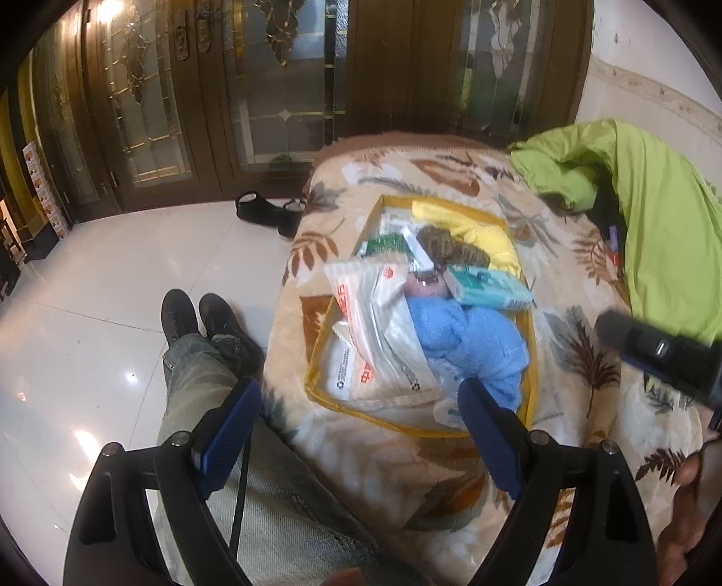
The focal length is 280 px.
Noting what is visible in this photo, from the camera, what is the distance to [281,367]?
267 millimetres

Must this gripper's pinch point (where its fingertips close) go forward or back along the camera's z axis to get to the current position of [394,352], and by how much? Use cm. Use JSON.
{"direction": "forward", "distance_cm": 8.5}

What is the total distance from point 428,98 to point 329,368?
3.606ft

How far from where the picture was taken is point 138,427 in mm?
562

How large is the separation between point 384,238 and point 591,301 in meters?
0.34

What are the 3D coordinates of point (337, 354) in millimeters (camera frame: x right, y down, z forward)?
(-20, 45, 240)

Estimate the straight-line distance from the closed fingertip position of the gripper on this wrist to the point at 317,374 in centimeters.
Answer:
9.4

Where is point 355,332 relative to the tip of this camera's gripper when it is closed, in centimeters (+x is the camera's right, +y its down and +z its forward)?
(-0.3, -1.3, 7.3)

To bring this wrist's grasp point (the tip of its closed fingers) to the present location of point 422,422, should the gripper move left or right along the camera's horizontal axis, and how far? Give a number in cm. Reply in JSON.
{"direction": "right", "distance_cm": 4.9}

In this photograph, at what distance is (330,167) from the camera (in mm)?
531

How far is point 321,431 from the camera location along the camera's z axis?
0.23 meters

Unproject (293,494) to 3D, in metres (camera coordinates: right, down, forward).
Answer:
(-0.044, 0.129, 0.151)

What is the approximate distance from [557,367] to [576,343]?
62 millimetres

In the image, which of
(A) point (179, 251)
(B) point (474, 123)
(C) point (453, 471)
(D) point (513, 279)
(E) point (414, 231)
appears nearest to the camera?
(C) point (453, 471)

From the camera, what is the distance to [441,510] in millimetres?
173

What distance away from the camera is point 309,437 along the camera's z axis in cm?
22.3

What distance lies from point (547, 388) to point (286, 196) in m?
1.30

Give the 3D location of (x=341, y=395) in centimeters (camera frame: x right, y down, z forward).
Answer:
(-1.5, 7.6, 21.9)

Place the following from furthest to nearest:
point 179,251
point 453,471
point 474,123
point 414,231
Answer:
point 179,251 → point 474,123 → point 414,231 → point 453,471

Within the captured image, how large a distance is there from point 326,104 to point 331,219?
85.6 cm

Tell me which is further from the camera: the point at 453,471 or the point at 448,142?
the point at 448,142

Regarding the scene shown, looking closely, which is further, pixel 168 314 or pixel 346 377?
pixel 168 314

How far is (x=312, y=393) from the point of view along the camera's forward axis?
197mm

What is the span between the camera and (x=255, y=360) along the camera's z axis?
2.250 ft

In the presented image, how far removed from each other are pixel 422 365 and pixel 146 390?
85.4 cm

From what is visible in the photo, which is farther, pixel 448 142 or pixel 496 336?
pixel 448 142

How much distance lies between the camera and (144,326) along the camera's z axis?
2.558 ft
